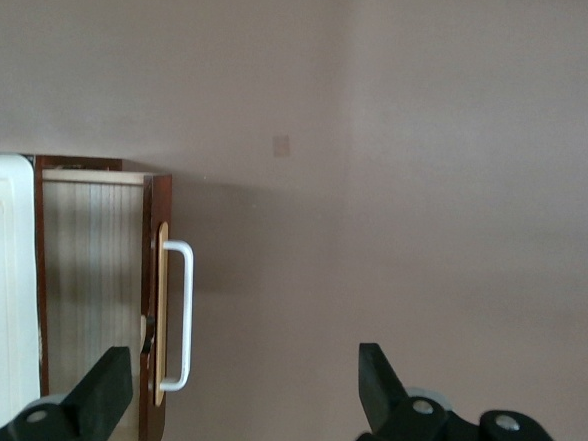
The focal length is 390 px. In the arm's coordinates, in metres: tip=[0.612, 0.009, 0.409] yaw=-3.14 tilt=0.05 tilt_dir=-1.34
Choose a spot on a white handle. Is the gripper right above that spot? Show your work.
White handle: at (169, 383)
Spot straight below the gripper: (264, 212)
Error right in the picture ≈ -0.107 m
Error up in the picture ≈ -0.178 m
Picture right, in the arm's axes = (cos(yaw), sin(yaw)) = (cos(-3.14), sin(-3.14)) = (-1.000, -0.002)
Picture up, in the arm's axes = (-sin(yaw), cos(yaw)) = (0.002, -1.000)
Move = error right × picture right + error up × picture up = -0.107 × (-1.000, -0.002) + (-0.178) × (0.002, -1.000) = (0.107, 0.178) m
Goal = tip + move = (0.612, 0.009) + (0.107, 0.178) = (0.719, 0.187) m
Length of the move = √(0.107² + 0.178²) = 0.208 m
Lined up (within 0.02 m)? 0.208 ≥ 0.02, so no
